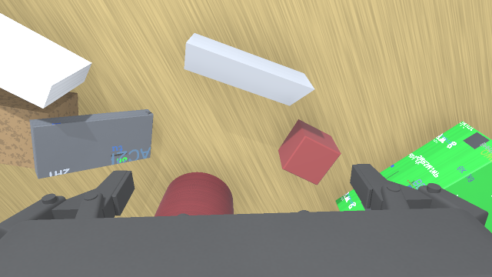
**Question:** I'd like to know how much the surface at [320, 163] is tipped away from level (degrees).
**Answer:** 0°

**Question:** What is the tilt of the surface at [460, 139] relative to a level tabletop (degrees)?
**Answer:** 90°

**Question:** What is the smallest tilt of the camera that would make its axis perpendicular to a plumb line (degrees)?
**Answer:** 64°

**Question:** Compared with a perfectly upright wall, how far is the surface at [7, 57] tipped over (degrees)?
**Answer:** 0°

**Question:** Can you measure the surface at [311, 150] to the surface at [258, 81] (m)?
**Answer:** 0.08 m

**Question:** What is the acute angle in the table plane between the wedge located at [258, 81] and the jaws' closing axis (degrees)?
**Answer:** 21°

